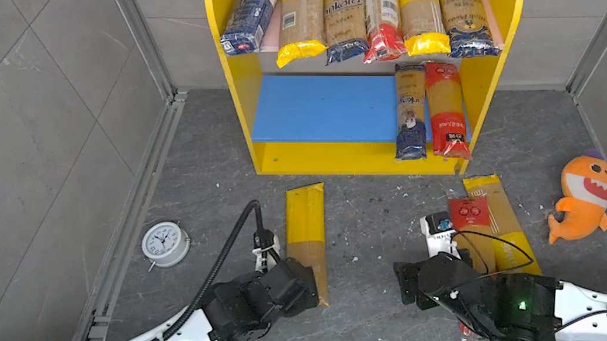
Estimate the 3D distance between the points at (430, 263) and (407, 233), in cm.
36.4
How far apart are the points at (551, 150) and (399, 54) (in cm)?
63.3
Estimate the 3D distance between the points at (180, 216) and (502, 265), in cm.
71.7
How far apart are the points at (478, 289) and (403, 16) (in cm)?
46.2
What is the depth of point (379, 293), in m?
0.866
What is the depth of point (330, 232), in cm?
94.9
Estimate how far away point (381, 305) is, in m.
0.854
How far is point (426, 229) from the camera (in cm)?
68.7
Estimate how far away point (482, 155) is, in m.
1.089
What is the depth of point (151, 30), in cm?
111.9
